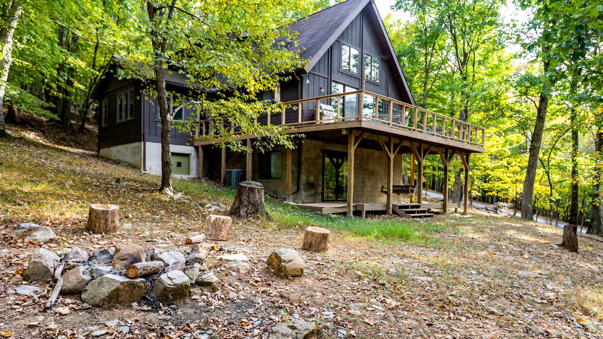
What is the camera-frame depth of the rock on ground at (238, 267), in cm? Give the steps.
Opposite edges: (227, 262), (250, 270)
True size parallel to the image plane ≈ 33.0 cm
Size in the image = √((250 − 227)² + (270 − 262)²) = 24 px
Focal length ≈ 320 px
Distance = focal length × true size / size in the image = 320 × 33.0 / 24 = 440.0 cm
